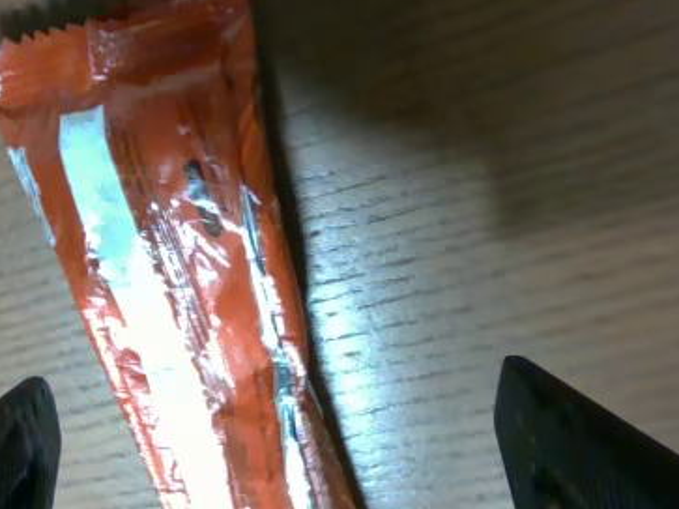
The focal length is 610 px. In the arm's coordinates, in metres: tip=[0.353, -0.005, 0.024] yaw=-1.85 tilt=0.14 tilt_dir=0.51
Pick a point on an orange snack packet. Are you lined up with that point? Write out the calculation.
Orange snack packet: pixel (118, 96)
Going straight down, the gripper lands at: (271, 344)
Gap right in the image ~ -0.026 m
Gap up in the image ~ 0.047 m
Image right, in the arm's axes = (cos(yaw), sin(yaw)) = (cos(-1.85), sin(-1.85)) = (-0.276, -0.961)
Image up, in the arm's axes = (-sin(yaw), cos(yaw)) = (0.961, -0.276)
Move = gap right * image right + gap up * image up = -0.026 * (-0.276, -0.961) + 0.047 * (0.961, -0.276) = (0.052, 0.012) m
New position = tip + move = (0.353, -0.005) + (0.052, 0.012) = (0.405, 0.007) m
Length of the move = sqrt(0.052**2 + 0.012**2) = 0.053 m
Lined up (within 0.02 m)? 0.053 >= 0.02, so no
